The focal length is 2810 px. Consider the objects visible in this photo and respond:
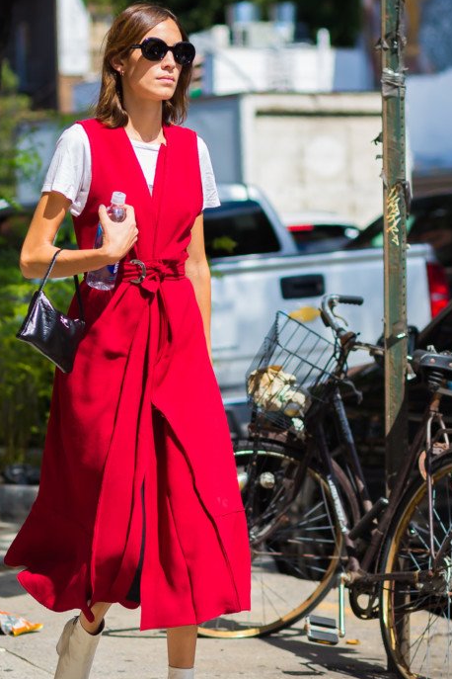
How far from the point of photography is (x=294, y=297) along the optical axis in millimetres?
18474

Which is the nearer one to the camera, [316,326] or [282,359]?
[282,359]

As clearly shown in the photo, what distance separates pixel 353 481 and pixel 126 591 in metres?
3.35

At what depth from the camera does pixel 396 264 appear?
412 inches

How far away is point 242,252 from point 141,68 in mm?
13931

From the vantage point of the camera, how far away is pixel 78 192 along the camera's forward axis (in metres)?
8.09

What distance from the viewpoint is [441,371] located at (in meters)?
9.84

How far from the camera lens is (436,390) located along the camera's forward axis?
982 centimetres

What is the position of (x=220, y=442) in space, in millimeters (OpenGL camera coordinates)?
(-16, -293, -8039)

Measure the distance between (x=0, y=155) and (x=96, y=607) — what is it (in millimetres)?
9941

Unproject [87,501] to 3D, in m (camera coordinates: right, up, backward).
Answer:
(-0.40, -0.46, -8.02)

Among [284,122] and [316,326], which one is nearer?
[316,326]

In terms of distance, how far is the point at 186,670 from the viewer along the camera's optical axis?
7.91 metres

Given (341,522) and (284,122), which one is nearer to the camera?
(341,522)

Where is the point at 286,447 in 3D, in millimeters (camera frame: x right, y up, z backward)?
(244, -432, -11315)

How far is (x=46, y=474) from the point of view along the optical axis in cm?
829

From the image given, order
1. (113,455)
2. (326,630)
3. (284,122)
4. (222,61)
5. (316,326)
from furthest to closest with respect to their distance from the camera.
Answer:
(222,61), (284,122), (316,326), (326,630), (113,455)

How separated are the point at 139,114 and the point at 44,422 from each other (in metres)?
8.18

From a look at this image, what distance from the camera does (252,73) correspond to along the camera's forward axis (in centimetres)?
7908

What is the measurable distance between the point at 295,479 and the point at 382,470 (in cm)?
174

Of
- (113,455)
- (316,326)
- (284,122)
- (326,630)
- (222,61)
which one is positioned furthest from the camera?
(222,61)

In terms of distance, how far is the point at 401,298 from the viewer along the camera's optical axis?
1050 centimetres

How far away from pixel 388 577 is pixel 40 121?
92.0 ft
